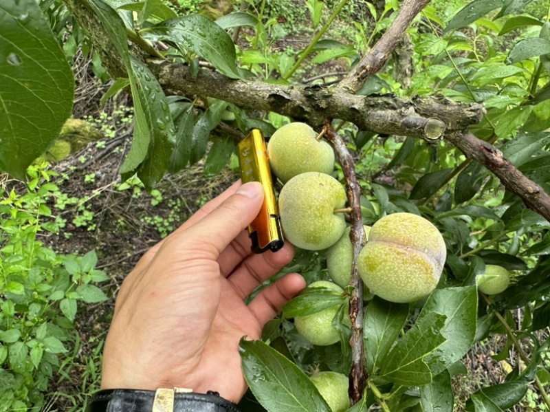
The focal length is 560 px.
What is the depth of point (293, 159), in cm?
37.5
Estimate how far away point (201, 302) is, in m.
0.356
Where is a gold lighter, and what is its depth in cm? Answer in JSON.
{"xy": [269, 210], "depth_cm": 37.1}
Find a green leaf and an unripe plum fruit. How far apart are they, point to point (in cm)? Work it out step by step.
Green leaf: pixel (154, 125), depth ≈ 35.4 cm
Unripe plum fruit: pixel (402, 258), depth ≈ 32.0 cm
Difference across the image ≈ 16.8 cm
Depth difference = 35.4 - 32.0 = 3.4 cm
Distance = √(difference across the image² + depth difference²) = √(16.8² + 3.4²) = 17.1 cm
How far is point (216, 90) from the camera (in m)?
0.407
